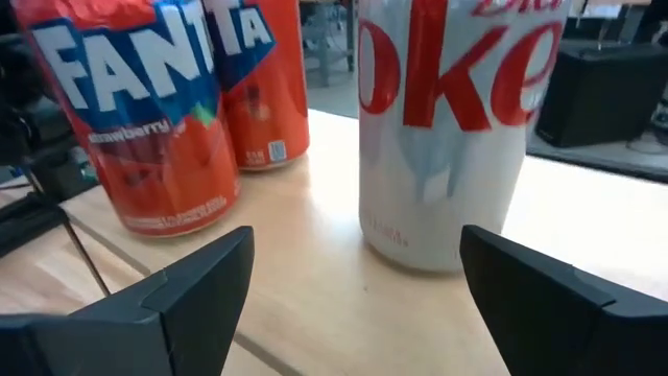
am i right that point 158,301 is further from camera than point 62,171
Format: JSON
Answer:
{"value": false}
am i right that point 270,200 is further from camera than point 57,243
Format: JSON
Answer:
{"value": false}
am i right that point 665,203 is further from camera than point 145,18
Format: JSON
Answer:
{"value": true}
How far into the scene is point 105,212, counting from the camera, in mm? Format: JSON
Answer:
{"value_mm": 195}
